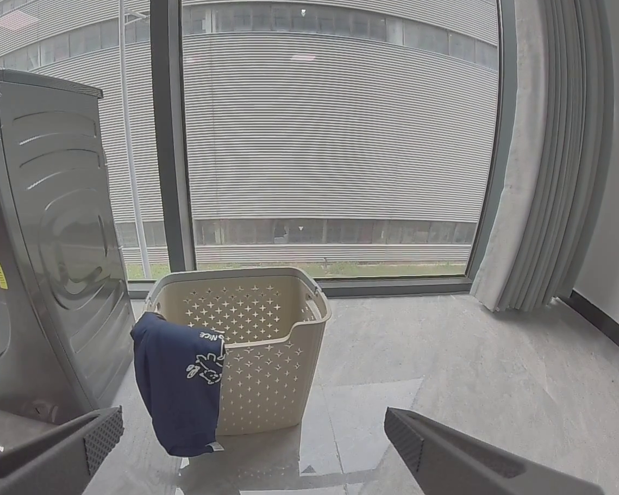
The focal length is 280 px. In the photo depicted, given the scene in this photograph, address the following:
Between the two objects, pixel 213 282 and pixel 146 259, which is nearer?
pixel 213 282

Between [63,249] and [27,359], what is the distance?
26.1 cm

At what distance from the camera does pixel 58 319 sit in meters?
0.41

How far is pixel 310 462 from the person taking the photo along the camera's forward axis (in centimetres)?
55.6

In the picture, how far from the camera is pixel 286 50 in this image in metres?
0.96

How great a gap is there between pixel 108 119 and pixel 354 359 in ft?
4.22

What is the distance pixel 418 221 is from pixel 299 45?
917mm

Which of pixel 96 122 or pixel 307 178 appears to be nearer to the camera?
pixel 96 122

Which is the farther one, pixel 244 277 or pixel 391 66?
pixel 391 66

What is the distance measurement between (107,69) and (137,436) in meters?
1.27

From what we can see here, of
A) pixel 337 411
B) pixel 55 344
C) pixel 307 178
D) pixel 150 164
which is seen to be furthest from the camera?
pixel 307 178

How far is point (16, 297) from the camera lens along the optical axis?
1.065 ft

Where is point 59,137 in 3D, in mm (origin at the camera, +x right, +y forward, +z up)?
(-493, 413, 242)

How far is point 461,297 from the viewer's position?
139.8 centimetres

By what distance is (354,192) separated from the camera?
122.7 cm

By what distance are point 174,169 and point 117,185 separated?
1.066ft

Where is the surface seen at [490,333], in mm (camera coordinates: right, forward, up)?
(790, 1111, -347)

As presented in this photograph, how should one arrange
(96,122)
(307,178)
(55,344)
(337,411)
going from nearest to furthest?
(55,344), (96,122), (337,411), (307,178)

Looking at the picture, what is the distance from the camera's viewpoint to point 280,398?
574 mm

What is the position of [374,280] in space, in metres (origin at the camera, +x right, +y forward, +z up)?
(0.319, 1.379, -0.157)

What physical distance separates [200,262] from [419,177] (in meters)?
1.06

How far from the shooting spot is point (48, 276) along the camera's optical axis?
0.38 meters

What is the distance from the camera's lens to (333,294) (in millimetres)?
1300
